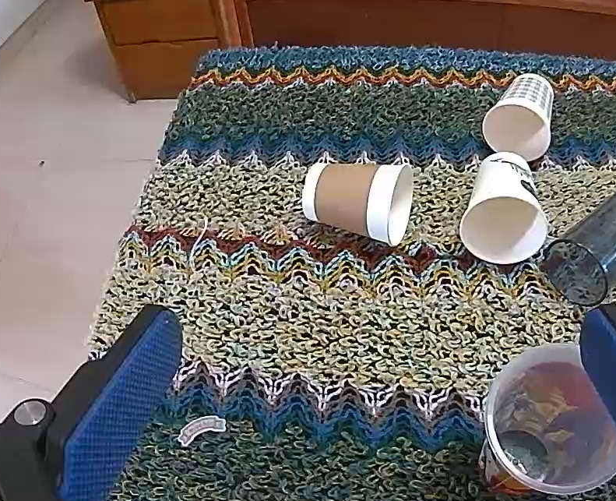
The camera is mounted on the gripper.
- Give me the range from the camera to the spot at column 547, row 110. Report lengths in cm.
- about 42.7cm
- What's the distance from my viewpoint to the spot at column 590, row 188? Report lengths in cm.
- about 43.0cm
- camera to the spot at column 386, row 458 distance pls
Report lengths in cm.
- about 32.7cm
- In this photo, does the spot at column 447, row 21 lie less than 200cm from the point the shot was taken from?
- yes
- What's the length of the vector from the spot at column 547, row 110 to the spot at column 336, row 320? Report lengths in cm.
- about 29.6cm
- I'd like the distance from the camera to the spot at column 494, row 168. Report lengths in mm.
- about 386mm
